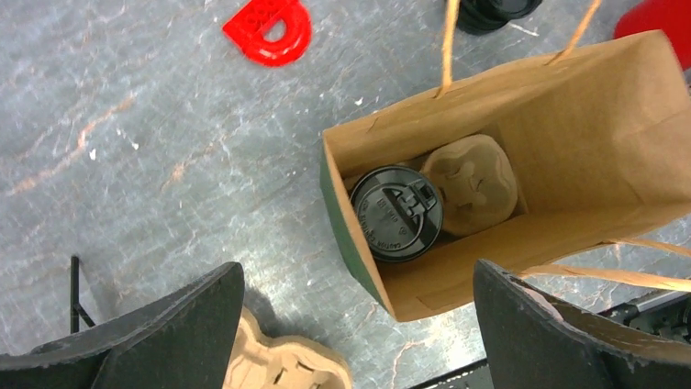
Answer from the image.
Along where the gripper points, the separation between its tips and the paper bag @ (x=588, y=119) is 175 millimetres.
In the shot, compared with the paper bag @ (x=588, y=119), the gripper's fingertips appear lower.
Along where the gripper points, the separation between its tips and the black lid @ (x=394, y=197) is 160 millimetres.
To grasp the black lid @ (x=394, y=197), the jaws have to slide right.
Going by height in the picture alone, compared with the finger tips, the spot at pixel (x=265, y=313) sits lower.
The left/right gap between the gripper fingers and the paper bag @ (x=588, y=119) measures 180 millimetres to the right.
